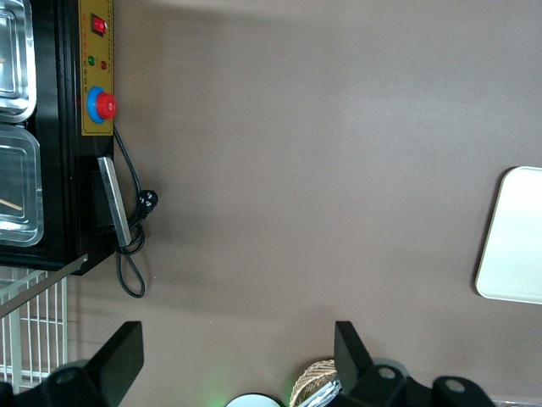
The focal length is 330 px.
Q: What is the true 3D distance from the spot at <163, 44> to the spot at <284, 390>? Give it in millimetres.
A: Best guess: 720 mm.
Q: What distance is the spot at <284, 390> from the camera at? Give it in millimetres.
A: The spot at <284, 390> sits about 702 mm away.
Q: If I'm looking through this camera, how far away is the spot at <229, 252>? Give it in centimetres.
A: It's 64 cm away.
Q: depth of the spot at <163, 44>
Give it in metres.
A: It's roughly 0.56 m from the lens.
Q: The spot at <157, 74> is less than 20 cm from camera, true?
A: nope
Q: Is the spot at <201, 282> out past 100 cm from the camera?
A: nope
